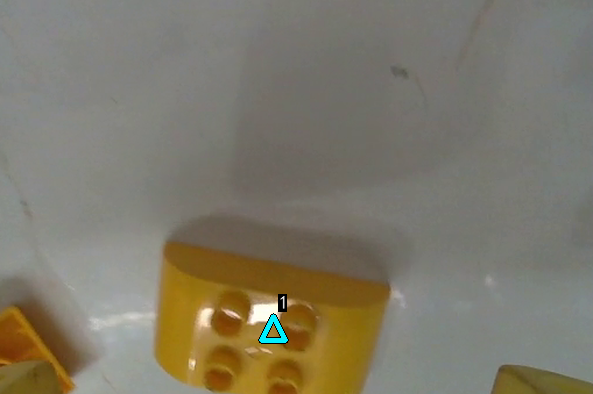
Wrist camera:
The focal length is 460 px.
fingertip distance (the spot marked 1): 0.8 in
